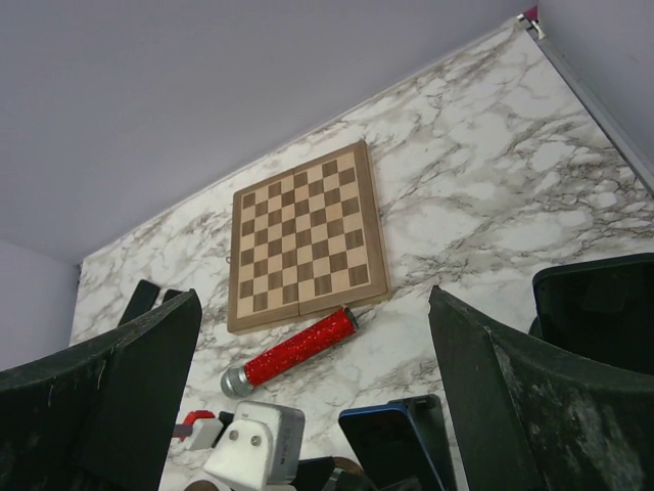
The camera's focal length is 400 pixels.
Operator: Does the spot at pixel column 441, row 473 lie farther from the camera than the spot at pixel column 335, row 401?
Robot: no
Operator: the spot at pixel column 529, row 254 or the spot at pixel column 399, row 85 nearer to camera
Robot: the spot at pixel column 529, row 254
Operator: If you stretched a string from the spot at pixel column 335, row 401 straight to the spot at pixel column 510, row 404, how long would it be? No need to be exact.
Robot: approximately 51 cm
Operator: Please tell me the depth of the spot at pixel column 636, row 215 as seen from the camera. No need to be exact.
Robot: approximately 48 cm
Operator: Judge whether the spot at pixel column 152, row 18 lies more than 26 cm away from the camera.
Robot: yes
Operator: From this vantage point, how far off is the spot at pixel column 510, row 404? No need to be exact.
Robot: approximately 8 cm
